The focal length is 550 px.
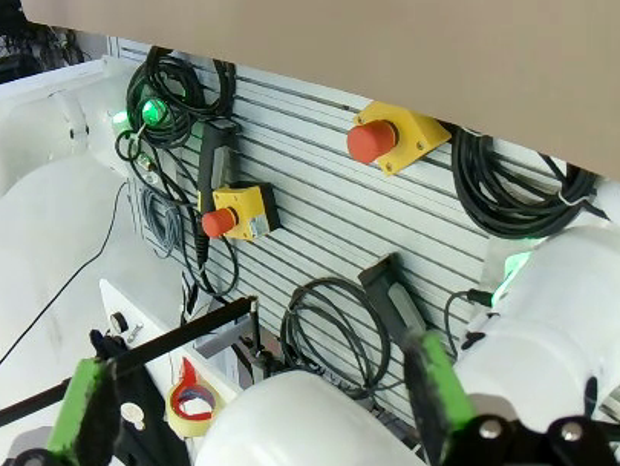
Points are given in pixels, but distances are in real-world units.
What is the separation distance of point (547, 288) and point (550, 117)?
0.510 feet

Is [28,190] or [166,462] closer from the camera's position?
[166,462]

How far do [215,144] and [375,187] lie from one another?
26.6cm

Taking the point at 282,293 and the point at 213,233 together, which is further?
the point at 282,293

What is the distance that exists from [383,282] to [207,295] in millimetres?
514

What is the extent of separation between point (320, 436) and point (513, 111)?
0.248 meters

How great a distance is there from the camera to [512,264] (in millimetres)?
541

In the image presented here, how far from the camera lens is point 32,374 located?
2102 millimetres

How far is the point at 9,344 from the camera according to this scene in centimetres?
199.0

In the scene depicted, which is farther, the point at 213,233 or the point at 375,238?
the point at 213,233

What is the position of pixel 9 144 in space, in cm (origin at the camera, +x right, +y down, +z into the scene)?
(-46.2, -13.4, 76.1)

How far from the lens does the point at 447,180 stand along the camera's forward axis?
590 mm

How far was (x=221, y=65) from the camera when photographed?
0.764 meters

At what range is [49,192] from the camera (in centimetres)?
191.6

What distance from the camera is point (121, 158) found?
0.886 metres

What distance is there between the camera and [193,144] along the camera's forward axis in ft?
2.921

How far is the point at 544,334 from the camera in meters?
0.378

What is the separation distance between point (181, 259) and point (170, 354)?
0.194 m

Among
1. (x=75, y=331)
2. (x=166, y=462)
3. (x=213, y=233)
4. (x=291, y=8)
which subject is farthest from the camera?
(x=75, y=331)

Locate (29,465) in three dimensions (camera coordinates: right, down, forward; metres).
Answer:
(-0.056, 0.048, 0.096)

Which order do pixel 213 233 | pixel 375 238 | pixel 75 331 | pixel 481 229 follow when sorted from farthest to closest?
pixel 75 331 → pixel 213 233 → pixel 375 238 → pixel 481 229

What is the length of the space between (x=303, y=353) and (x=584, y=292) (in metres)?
0.573

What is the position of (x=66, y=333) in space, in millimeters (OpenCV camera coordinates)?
(-1031, 439, 2182)
